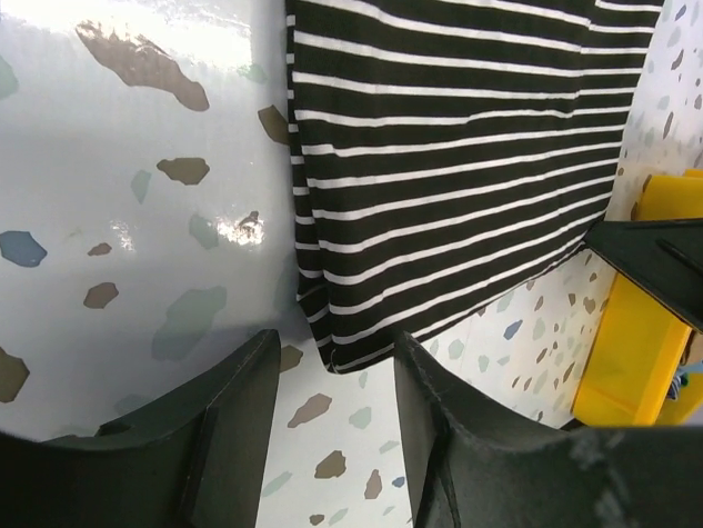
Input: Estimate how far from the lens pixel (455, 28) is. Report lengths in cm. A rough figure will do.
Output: 14 cm.
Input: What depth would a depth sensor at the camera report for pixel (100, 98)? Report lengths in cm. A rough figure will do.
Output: 10 cm.
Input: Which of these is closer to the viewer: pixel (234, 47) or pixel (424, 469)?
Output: Pixel (424, 469).
